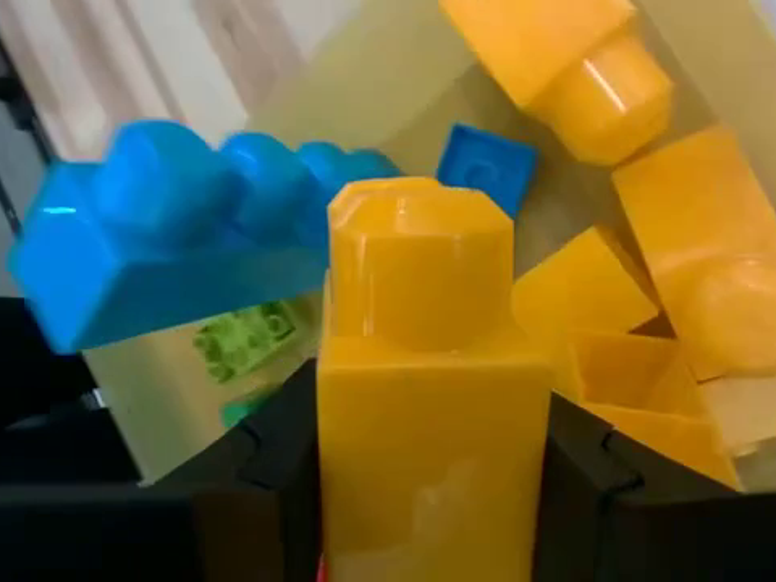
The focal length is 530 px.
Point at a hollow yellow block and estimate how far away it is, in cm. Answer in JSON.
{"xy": [566, 59], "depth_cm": 12.0}
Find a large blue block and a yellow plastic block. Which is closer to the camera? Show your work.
Large blue block: at (175, 231), depth ~ 11.9 cm
Yellow plastic block: at (434, 377), depth ~ 6.9 cm
Depths: 6.9 < 11.9
Answer: yellow plastic block
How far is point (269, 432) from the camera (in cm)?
7.3
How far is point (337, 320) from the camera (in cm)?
7.9
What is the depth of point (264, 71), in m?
0.243
